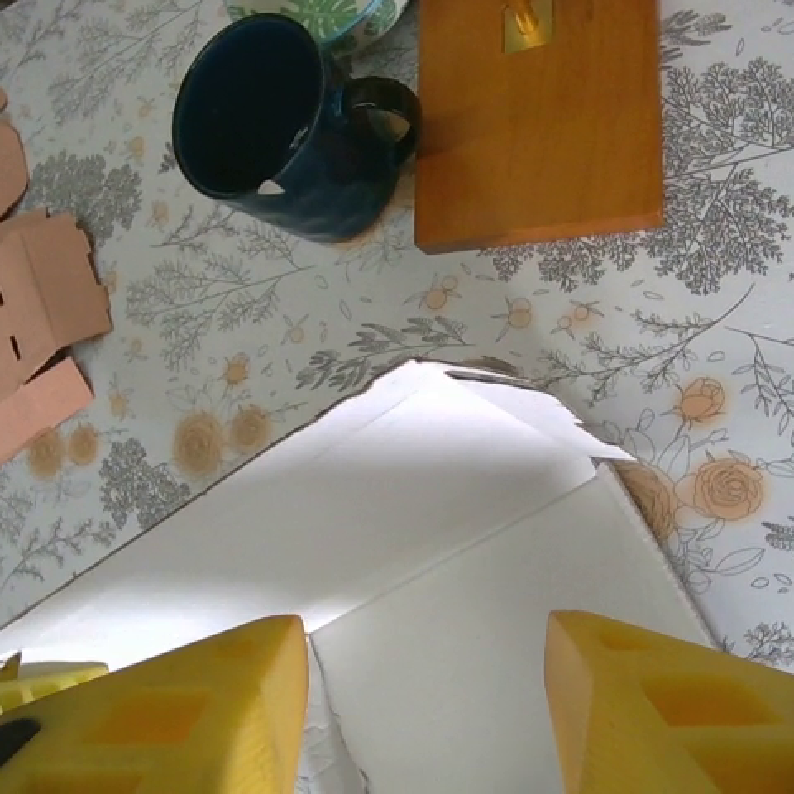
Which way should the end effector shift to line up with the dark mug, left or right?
From the hand's current position, the dark mug is to the left.
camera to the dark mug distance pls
The distance between the lens and the dark mug is 36.1 centimeters.
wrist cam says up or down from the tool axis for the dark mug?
From the wrist cam's viewpoint, getting the tool on the dark mug means going up.
